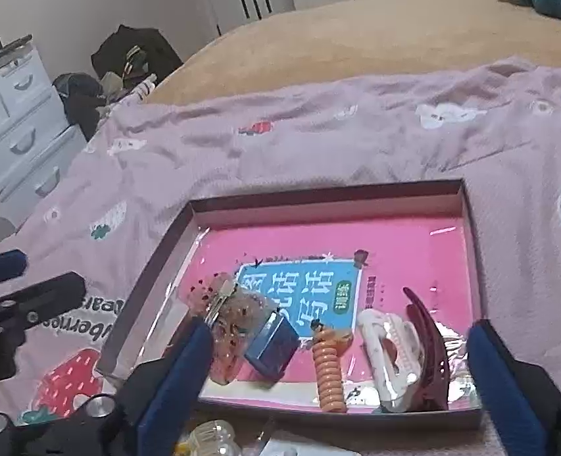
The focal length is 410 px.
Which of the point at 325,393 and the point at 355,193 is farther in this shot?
the point at 355,193

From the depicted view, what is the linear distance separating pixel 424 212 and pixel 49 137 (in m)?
1.549

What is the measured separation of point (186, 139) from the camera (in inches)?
26.33

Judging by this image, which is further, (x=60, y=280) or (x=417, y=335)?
(x=417, y=335)

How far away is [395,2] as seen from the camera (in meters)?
1.245

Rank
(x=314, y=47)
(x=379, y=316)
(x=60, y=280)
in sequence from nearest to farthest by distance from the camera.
(x=60, y=280) < (x=379, y=316) < (x=314, y=47)

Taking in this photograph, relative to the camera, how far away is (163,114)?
79.9 cm

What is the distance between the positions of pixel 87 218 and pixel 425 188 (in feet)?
1.580

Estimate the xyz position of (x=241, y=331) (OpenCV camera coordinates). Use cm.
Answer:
(-3.3, 8.4, 32.1)

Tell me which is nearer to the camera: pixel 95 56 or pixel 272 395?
pixel 272 395

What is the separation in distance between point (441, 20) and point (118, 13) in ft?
7.015

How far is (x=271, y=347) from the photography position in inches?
11.38

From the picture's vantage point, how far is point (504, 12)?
918 mm

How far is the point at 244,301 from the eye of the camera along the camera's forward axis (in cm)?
33.5

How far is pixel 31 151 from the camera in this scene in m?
1.338

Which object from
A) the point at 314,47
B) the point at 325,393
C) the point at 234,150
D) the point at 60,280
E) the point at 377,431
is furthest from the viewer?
the point at 314,47

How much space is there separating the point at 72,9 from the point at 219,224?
220.3 centimetres

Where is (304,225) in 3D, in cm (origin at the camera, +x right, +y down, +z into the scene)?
(2.5, -0.3, 42.2)

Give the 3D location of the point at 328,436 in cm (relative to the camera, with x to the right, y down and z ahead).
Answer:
(2.8, 14.1, 24.6)

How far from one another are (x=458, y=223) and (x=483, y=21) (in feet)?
2.778

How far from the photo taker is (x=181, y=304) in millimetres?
336

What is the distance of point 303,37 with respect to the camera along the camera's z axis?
3.634ft

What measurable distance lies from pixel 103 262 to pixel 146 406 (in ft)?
1.397
